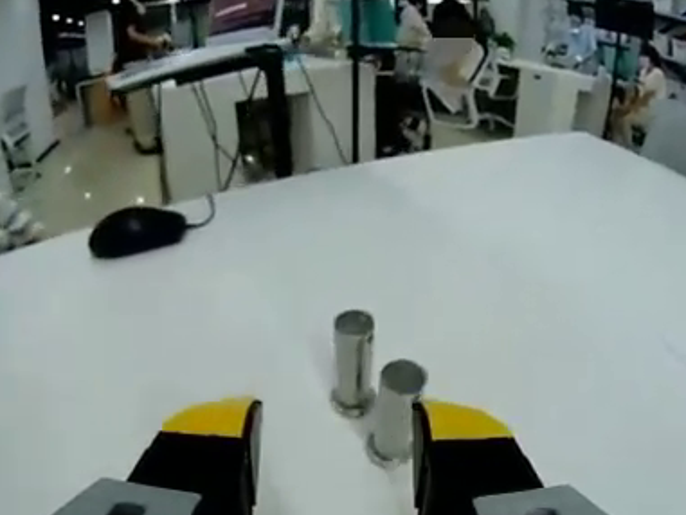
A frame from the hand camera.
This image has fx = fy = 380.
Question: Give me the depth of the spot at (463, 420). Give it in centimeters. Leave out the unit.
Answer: 9.3

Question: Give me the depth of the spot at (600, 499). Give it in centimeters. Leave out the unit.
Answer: 13.8

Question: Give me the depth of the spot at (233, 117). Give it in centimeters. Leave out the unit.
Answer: 173.2

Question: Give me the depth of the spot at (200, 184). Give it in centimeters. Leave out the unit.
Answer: 187.2

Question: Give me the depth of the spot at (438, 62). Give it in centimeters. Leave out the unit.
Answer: 186.3

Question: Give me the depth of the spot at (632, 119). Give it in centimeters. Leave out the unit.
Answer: 276.3

